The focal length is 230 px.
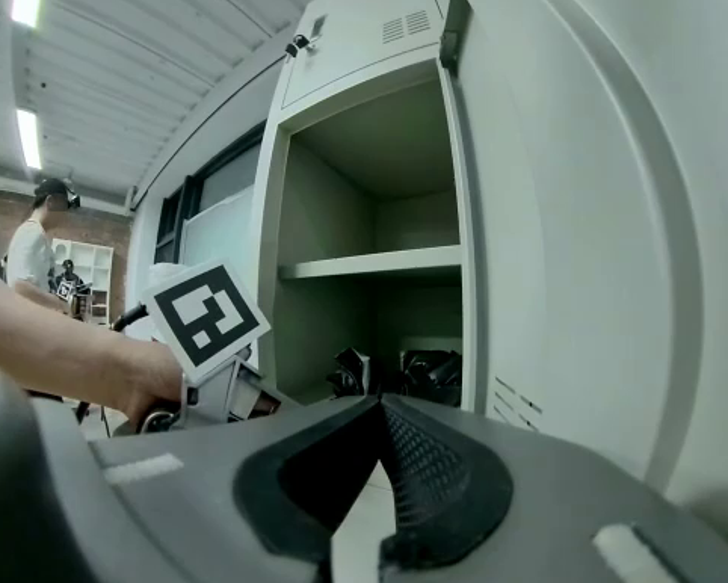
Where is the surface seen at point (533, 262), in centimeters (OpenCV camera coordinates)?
(8.7, -1.5, 9.9)

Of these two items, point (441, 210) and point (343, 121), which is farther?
point (441, 210)

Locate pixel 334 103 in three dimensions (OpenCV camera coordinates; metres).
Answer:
(-0.043, -0.247, 0.247)

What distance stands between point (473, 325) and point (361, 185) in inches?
18.89

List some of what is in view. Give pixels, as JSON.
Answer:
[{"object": "umbrella", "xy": [423, 372]}]

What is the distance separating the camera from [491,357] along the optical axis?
14.9cm

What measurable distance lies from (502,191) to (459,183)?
1.75 inches

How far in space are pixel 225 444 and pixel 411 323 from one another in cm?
56.6

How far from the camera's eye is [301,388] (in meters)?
0.367

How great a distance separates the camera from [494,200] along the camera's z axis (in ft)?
0.452

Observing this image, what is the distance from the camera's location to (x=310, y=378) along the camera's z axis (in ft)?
1.278

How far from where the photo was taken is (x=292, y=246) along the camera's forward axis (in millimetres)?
357

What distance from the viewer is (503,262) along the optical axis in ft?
0.436

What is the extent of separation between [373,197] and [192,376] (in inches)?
23.28

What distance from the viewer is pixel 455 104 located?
16.5cm

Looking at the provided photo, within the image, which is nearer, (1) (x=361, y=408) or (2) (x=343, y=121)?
(1) (x=361, y=408)

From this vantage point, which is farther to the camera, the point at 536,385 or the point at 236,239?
the point at 236,239

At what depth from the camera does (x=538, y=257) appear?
0.094 m
